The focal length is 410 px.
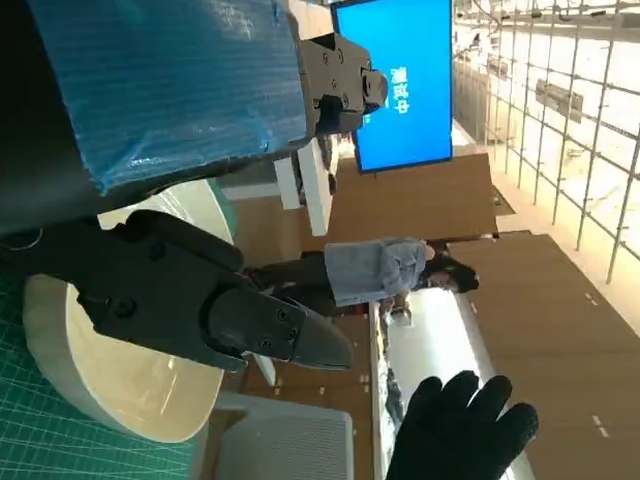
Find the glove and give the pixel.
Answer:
[460, 435]

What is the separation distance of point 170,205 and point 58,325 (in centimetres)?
19.5

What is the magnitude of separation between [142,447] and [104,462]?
47 millimetres

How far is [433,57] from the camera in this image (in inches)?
49.74

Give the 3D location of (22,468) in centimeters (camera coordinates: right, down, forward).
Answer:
(-17.1, 13.1, 23.0)

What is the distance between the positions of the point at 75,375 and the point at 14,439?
0.174 ft

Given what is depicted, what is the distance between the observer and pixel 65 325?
0.224 meters

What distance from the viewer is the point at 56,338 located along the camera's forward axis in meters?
0.227

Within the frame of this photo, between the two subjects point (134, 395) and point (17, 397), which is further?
point (134, 395)

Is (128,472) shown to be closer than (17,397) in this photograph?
No

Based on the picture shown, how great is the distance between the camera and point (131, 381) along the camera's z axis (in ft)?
1.102

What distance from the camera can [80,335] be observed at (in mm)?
287

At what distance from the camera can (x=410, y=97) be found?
135.5 centimetres

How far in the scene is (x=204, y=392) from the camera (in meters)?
0.391

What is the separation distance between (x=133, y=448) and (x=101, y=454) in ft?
0.130

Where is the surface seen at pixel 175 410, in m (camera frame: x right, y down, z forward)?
(-0.129, 0.152, 0.359)

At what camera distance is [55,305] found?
228mm

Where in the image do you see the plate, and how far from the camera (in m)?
(114, 395), 0.311 m
